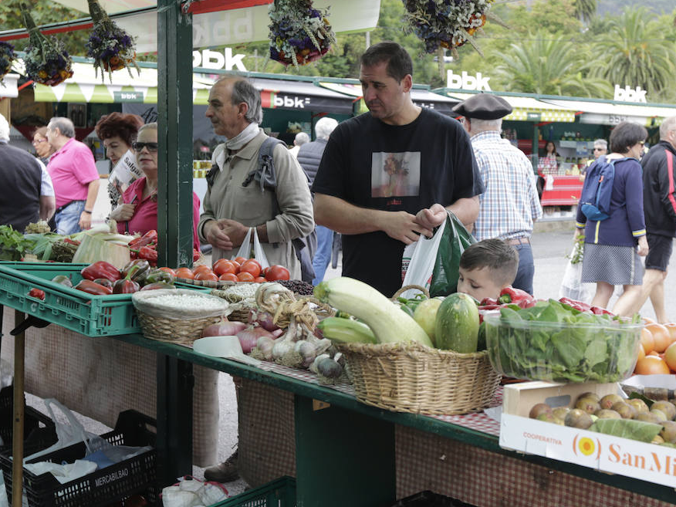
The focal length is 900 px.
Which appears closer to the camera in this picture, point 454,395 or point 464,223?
point 454,395

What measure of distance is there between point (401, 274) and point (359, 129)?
0.68 meters

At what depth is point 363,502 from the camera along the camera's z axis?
2937mm

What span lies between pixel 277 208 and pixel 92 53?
132cm

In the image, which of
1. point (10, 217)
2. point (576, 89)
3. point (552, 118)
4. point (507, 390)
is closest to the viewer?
point (507, 390)

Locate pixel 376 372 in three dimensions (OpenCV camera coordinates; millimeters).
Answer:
(99, 305, 2308)

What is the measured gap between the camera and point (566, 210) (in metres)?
22.3

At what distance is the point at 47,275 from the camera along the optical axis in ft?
13.0

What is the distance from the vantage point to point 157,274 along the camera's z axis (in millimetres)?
3605

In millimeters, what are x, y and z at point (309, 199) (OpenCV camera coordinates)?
(-147, -280, 4716)

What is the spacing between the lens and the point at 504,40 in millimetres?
62216

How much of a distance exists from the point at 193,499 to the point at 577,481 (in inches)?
58.9

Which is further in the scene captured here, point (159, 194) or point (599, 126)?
point (599, 126)

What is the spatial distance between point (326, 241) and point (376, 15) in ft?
17.8

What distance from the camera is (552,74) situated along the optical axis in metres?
50.6

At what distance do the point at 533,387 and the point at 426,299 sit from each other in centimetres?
80

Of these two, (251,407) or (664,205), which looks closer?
(251,407)

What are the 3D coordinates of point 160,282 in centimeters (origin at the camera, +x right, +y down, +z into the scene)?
(-69, 11, 359)

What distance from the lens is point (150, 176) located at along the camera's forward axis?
217 inches

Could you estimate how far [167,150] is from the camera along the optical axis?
3.90 metres

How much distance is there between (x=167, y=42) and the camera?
3.88 m

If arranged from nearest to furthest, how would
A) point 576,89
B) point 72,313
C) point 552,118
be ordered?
point 72,313 → point 552,118 → point 576,89

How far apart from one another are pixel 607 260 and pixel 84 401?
4193 millimetres
